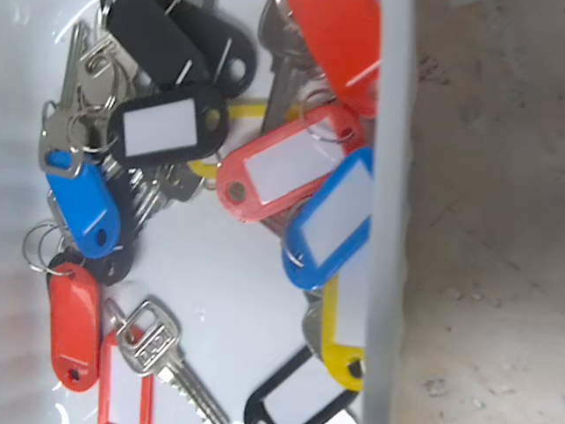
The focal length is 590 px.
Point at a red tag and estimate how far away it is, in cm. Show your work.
Location: (72, 290)
Opposite edges: (73, 264), (77, 392)
Size in pixels = √((77 − 73)² + (392 − 264)²) = 128 px
Actual size ≈ 4.8 cm
Depth = focal length × actual size ÷ size in pixels = 590 × 4.8 ÷ 128 = 22.1 cm
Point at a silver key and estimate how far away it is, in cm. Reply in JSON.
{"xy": [154, 355], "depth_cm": 21.3}
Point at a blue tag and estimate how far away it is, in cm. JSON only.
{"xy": [84, 194], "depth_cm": 21.1}
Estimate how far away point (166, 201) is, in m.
0.21
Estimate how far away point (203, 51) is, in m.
0.19
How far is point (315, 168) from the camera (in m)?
0.18
